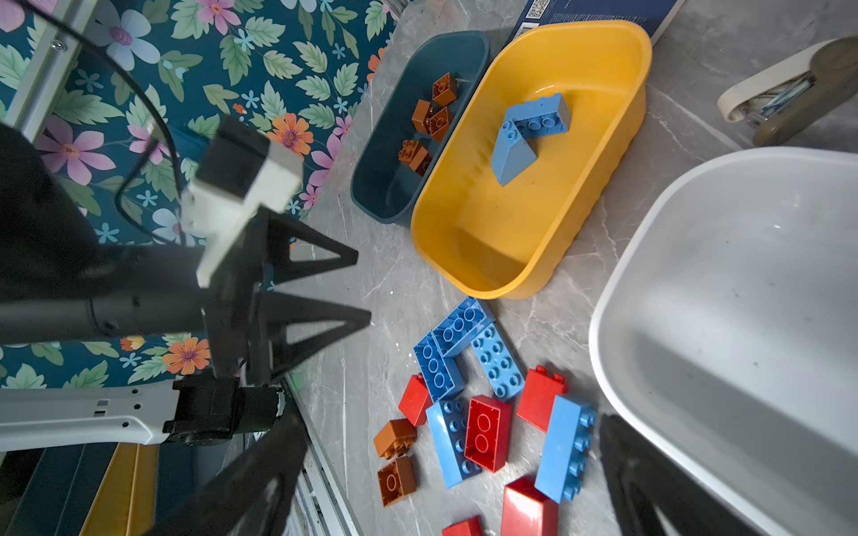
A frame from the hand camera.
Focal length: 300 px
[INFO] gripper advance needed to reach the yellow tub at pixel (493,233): 10 in
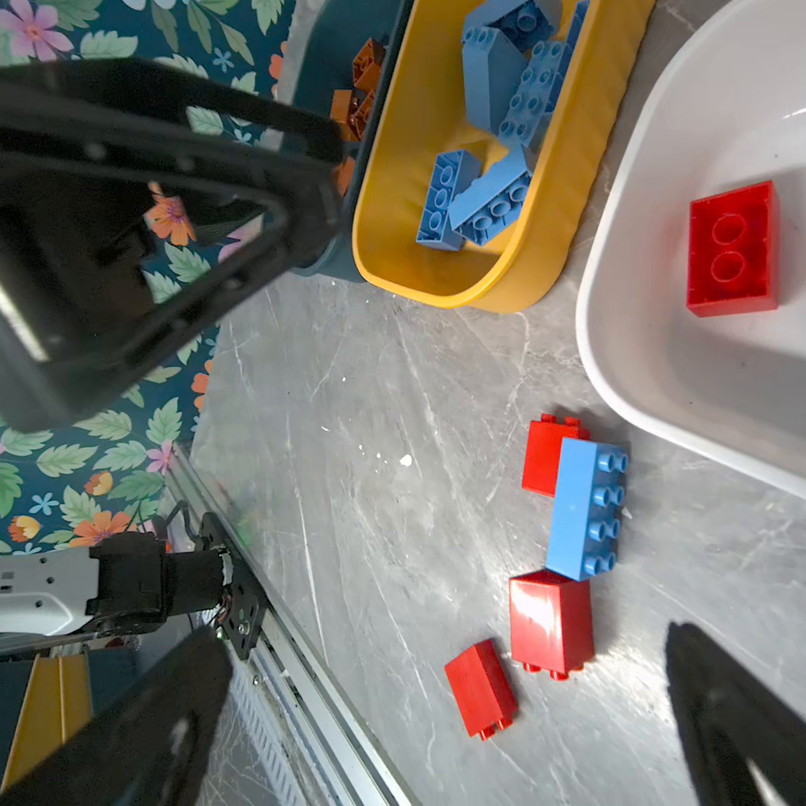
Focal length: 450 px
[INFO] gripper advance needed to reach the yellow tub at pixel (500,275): 7 in
